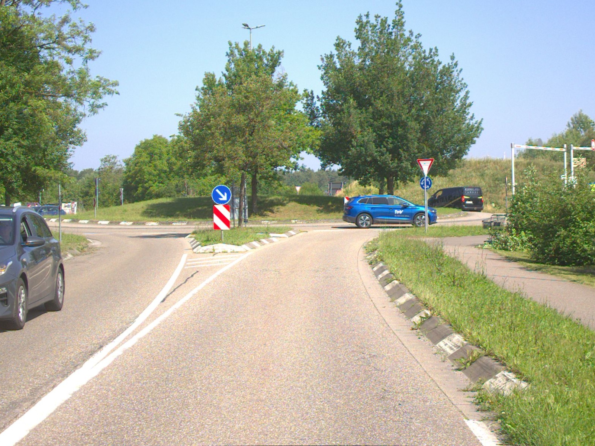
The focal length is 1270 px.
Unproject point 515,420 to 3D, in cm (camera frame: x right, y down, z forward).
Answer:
(144, 130, 841)

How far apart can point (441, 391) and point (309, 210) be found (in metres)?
59.7

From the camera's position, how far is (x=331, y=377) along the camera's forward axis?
10.8 meters

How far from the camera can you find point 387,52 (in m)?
70.2

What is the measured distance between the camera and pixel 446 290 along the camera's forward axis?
755 inches

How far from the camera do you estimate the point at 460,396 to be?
9.99 metres

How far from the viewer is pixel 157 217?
67349 mm

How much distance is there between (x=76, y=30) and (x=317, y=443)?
39.0 metres

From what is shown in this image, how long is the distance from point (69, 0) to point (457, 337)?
3407 cm

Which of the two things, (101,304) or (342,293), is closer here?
(101,304)

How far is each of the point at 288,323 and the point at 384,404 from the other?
6193 mm

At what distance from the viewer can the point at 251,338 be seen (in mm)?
13946

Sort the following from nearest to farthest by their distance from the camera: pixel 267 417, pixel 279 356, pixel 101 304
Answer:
pixel 267 417
pixel 279 356
pixel 101 304

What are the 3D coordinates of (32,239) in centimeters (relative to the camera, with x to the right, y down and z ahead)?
(-353, 22, 1702)

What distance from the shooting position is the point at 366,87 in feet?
238

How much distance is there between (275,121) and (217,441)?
4660 centimetres

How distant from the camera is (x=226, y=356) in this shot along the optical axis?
12271 millimetres

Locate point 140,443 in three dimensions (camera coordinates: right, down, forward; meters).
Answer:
(-0.98, 1.36, 7.94)

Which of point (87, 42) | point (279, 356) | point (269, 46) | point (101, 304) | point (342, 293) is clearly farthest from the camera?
point (269, 46)

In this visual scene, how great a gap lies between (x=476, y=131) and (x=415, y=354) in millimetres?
58295

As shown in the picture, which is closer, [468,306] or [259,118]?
[468,306]

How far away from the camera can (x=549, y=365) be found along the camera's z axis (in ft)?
33.8

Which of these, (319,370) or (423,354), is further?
(423,354)
